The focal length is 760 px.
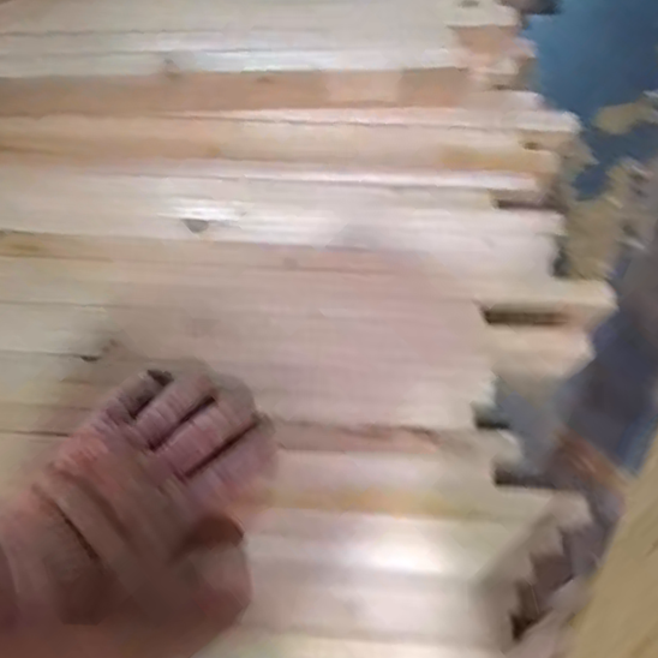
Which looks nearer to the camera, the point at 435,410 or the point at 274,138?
the point at 435,410

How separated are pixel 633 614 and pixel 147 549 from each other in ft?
0.84

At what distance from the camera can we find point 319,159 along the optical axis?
1.913ft

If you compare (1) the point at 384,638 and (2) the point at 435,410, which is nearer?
(1) the point at 384,638

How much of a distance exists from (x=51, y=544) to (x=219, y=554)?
0.10 metres

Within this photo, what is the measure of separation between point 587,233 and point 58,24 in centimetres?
45.5

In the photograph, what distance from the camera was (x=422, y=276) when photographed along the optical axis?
0.55m

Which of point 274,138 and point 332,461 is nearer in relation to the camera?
point 332,461

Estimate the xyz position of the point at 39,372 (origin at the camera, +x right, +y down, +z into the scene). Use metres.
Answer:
(-0.204, 0.030, 0.516)

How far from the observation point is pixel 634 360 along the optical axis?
0.60 meters

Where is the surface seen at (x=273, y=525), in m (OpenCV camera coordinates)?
(-0.037, 0.123, 0.484)

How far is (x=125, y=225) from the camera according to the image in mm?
555

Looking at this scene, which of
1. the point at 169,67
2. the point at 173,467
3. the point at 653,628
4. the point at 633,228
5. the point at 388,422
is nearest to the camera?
the point at 653,628

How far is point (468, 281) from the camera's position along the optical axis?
553 millimetres

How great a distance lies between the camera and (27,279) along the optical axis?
0.54m

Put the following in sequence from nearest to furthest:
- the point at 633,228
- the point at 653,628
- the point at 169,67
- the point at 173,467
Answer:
the point at 653,628
the point at 173,467
the point at 169,67
the point at 633,228

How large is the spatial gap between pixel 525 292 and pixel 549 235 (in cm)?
5.4

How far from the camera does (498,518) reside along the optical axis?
500 mm

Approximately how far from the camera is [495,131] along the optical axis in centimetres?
60.3

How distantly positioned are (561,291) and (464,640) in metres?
0.24

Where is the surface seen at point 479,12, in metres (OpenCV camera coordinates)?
(0.115, -0.245, 0.586)

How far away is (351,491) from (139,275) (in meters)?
0.21

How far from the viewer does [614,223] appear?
647 millimetres
